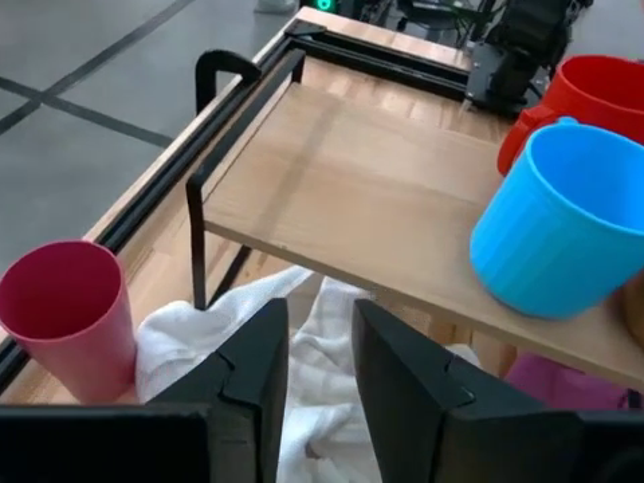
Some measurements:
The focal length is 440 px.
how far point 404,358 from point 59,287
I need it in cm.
29.9 cm
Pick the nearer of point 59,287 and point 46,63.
point 59,287
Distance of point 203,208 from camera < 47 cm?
yes
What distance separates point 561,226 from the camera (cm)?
22.4 cm
